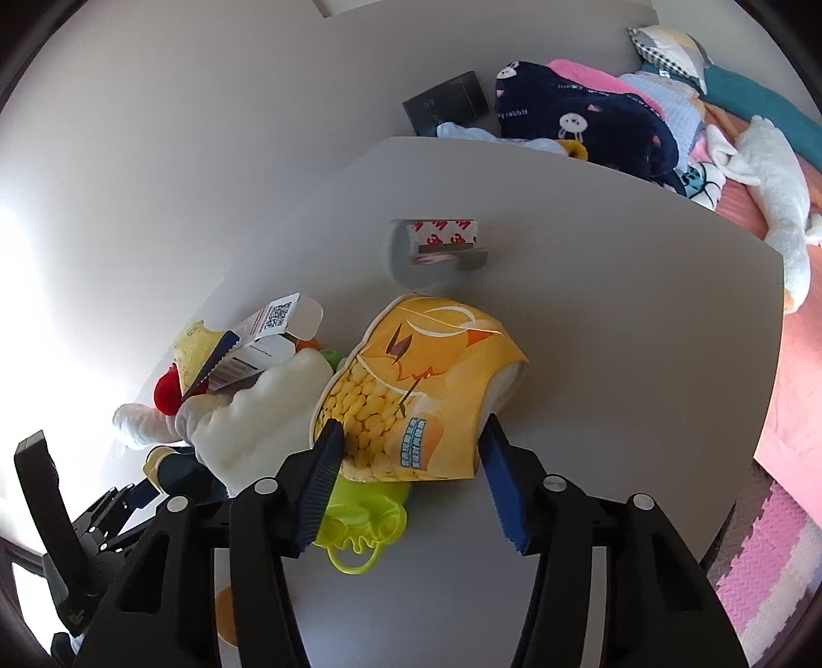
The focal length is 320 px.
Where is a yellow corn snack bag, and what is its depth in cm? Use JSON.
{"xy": [415, 393], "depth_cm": 10.9}
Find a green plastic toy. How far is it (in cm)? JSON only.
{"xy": [363, 513], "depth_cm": 11.6}
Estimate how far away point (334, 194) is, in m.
0.341
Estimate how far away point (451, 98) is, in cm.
39.7
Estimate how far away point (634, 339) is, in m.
0.134
